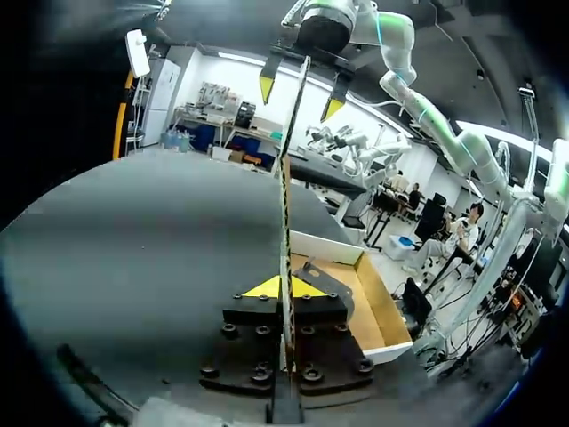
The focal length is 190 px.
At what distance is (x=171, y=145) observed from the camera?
3.022m

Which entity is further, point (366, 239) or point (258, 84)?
point (258, 84)

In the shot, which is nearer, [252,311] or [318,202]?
[252,311]

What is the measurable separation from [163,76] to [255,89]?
2.352 metres

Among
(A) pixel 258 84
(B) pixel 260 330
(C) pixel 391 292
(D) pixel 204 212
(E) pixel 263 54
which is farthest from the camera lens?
(A) pixel 258 84

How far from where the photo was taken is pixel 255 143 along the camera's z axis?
429.6 cm

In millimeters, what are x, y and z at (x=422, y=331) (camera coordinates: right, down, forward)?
(854, 765, 747)

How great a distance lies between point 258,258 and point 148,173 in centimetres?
37.3

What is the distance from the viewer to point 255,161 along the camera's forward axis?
4322mm

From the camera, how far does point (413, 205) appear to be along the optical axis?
4.519 m

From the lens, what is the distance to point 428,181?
5.036 meters

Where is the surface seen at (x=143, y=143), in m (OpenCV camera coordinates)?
(-2.917, -1.341, 2.862)

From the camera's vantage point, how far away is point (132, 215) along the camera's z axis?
0.227 metres

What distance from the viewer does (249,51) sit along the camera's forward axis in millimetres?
3323

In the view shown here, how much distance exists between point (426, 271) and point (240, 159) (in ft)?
14.075

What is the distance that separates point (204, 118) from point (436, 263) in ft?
18.739

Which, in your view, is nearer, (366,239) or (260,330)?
(260,330)

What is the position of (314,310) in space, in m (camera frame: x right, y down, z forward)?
(0.012, 0.044, 0.073)

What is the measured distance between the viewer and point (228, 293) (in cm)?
18.8

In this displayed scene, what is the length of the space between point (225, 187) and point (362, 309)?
0.411 metres

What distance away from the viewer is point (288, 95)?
416.5 centimetres

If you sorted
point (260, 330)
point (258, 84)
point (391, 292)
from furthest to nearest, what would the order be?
point (258, 84) > point (391, 292) > point (260, 330)

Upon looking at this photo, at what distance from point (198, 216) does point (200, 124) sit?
174.78 inches
